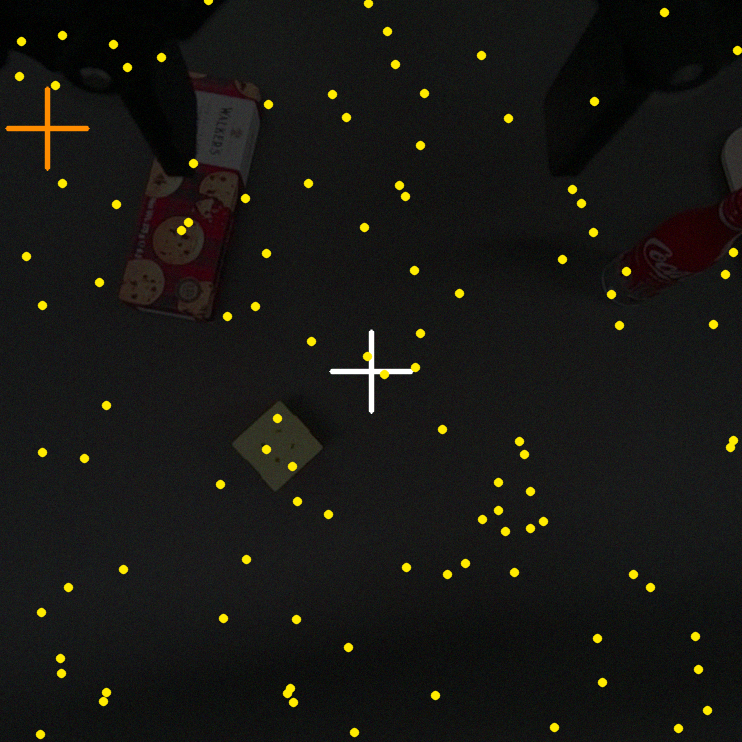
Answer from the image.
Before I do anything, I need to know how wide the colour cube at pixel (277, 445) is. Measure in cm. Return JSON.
{"estimate_cm": 5.7}
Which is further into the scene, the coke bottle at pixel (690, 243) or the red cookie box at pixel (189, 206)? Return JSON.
{"estimate": "red cookie box"}
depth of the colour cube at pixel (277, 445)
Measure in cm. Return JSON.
{"estimate_cm": 51.2}
